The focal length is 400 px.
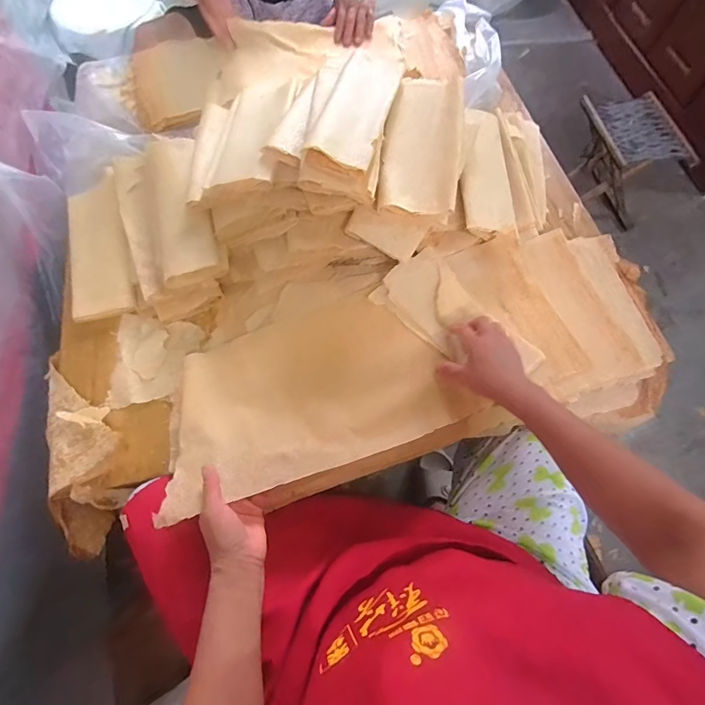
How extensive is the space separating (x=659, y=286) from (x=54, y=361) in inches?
66.36

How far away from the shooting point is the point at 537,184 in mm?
772

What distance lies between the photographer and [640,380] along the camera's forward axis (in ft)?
2.09

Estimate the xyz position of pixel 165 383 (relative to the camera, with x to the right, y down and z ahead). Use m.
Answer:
(-0.296, 0.049, 0.625)

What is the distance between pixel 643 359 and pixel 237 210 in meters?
0.70

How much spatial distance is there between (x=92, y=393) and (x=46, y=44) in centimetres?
109.3

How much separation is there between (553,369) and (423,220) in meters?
0.31

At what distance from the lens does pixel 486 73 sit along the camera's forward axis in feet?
2.73

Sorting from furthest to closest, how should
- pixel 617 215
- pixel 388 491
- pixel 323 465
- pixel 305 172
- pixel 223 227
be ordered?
pixel 617 215 > pixel 388 491 > pixel 223 227 > pixel 305 172 > pixel 323 465

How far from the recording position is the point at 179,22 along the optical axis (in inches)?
42.22

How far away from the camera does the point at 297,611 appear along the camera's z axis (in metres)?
0.46

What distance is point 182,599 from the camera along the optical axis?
516 mm

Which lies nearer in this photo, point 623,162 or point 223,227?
point 223,227

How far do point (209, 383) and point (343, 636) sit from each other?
38.6 centimetres

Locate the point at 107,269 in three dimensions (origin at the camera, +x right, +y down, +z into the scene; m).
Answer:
(-0.417, -0.141, 0.674)

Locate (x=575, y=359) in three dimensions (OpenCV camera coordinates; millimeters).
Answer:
(356, 12, 633)

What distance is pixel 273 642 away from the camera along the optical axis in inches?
17.14

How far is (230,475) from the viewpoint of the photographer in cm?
50.9

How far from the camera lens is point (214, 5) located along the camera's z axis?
0.89 meters

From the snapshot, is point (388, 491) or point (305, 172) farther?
point (388, 491)

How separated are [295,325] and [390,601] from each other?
41.6cm

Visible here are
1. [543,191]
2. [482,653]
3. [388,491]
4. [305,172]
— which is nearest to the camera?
[482,653]

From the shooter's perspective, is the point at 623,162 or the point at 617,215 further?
the point at 617,215
